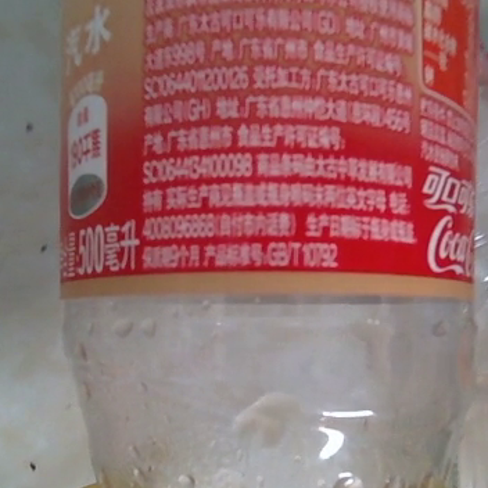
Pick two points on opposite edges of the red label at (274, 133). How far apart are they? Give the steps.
Real span: about 5.5 cm
Opposite edges: (65, 133), (474, 133)
Span in pixels = 474 - 65 = 409 px
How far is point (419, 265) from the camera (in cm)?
6.5
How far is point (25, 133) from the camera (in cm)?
18.4
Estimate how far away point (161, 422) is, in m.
0.065
